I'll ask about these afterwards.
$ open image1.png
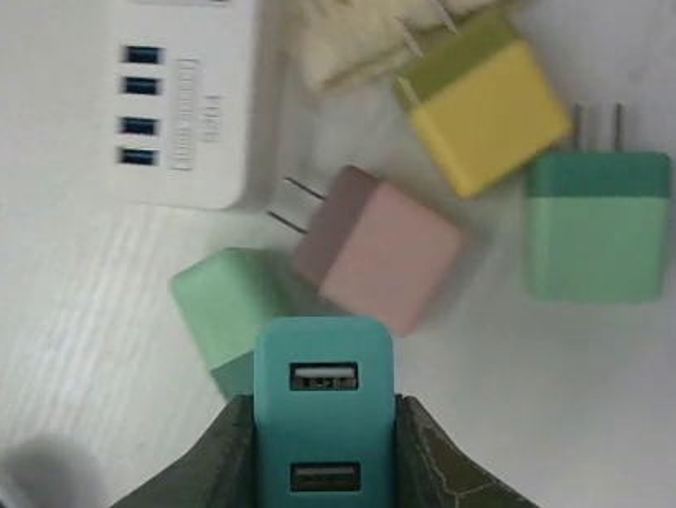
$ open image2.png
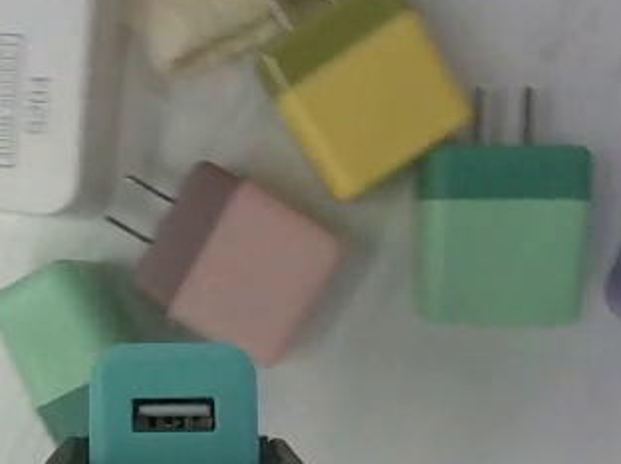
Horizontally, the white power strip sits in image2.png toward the left.
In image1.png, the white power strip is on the left.
